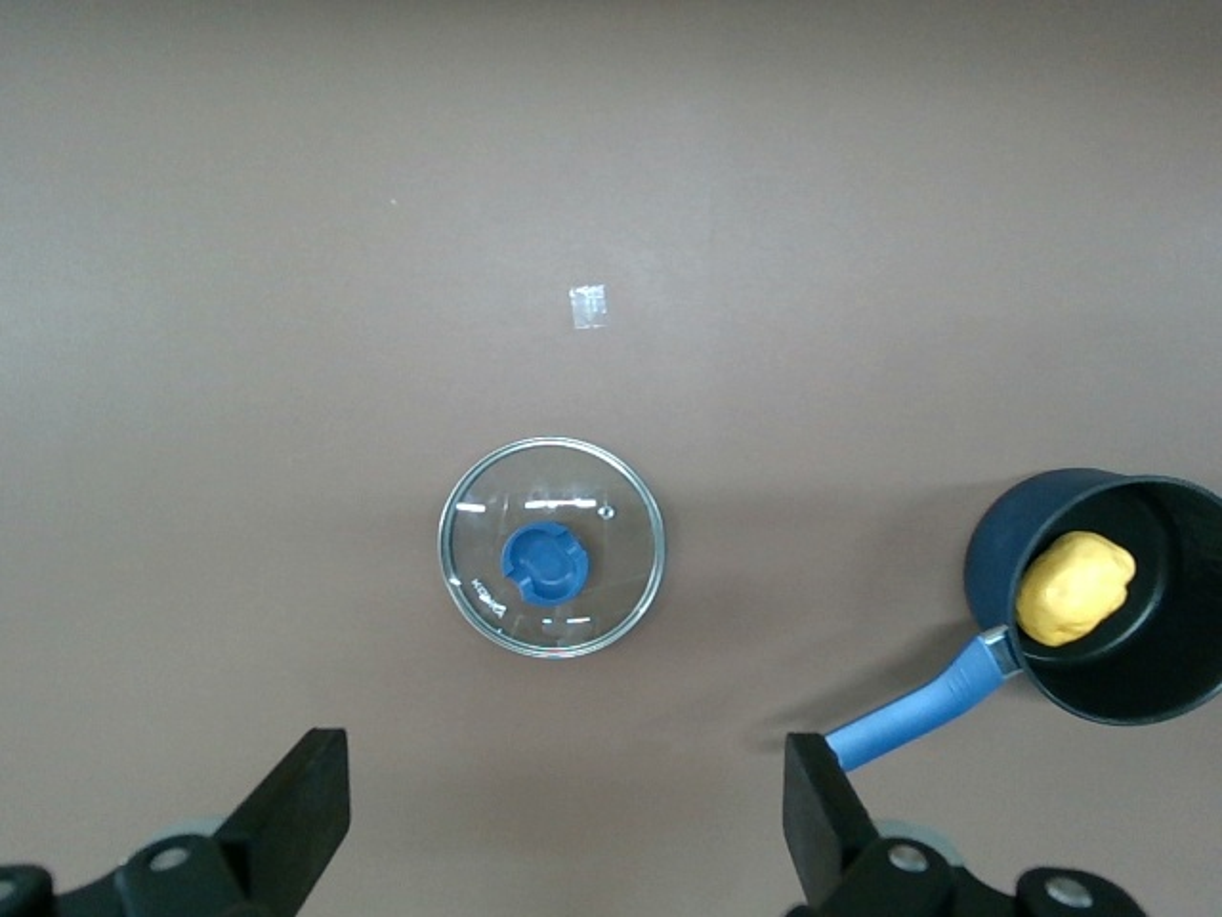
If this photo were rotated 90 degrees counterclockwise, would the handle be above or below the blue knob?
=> Above.
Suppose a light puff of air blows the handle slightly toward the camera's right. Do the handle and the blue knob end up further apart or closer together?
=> Further apart.
